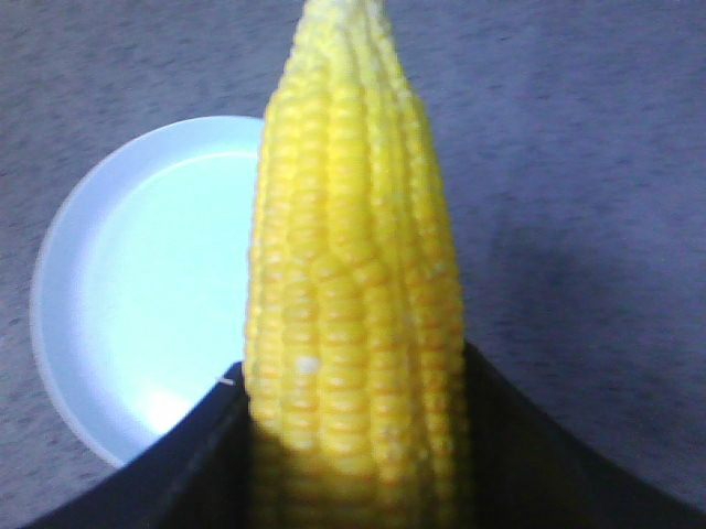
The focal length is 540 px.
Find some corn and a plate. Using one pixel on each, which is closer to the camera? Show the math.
Corn: pixel (354, 368), depth ≈ 8.9 cm
Plate: pixel (140, 280), depth ≈ 28.4 cm
Depths: 8.9 < 28.4
Closer to the camera: corn
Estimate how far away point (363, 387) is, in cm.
8.8
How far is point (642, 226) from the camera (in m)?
0.258
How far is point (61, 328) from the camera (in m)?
0.274
